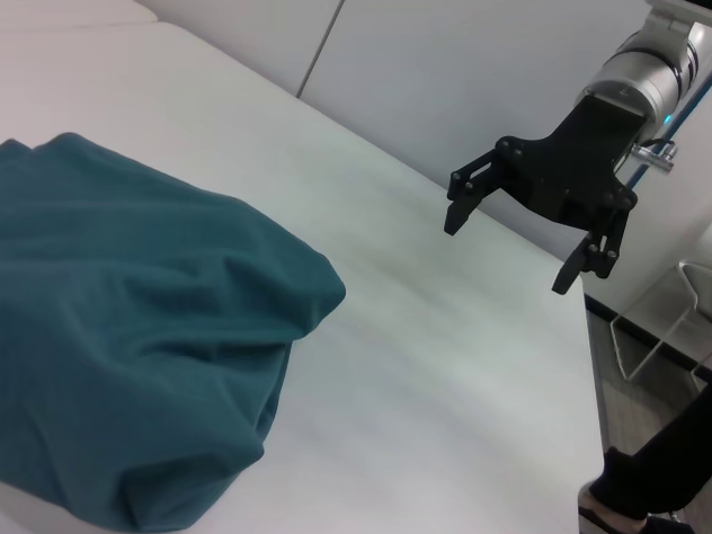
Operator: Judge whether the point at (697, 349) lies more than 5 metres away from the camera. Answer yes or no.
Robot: No
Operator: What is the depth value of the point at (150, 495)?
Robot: 0.260 metres
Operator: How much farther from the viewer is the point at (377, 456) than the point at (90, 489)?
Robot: 0.115 metres
